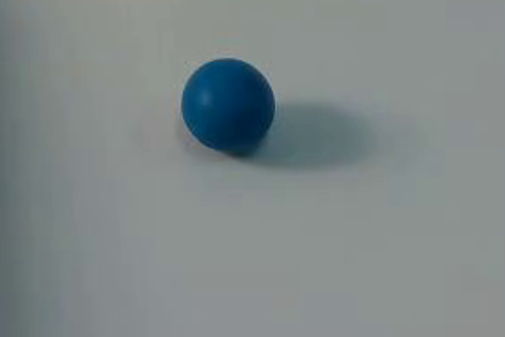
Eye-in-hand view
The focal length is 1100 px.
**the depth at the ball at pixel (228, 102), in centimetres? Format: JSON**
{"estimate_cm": 49.6}

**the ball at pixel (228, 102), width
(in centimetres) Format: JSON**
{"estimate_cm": 4.4}

